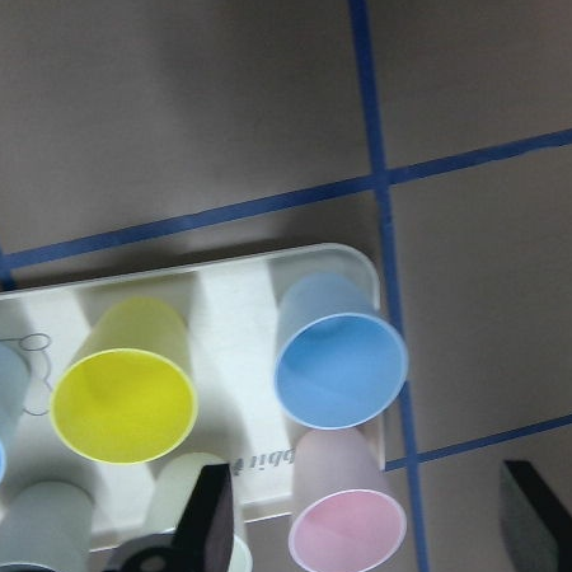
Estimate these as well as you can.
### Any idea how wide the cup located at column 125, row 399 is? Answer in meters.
I'd estimate 0.072 m.

